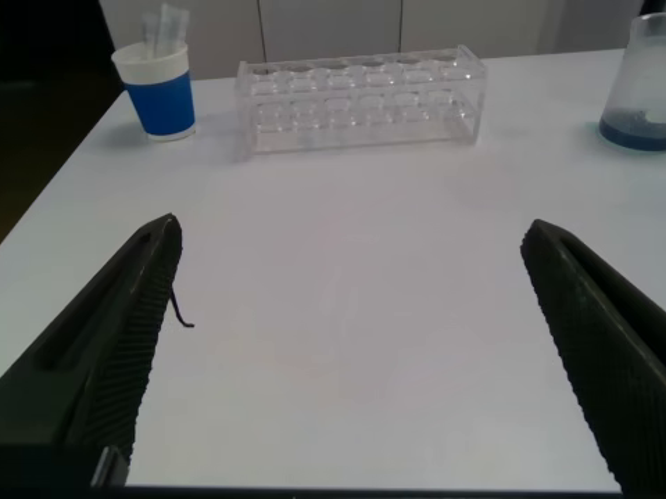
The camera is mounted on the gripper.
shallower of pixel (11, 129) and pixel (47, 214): pixel (47, 214)
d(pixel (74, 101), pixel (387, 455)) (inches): 121
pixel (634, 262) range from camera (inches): 13
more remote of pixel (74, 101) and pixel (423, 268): pixel (74, 101)
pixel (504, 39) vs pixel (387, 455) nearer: pixel (387, 455)
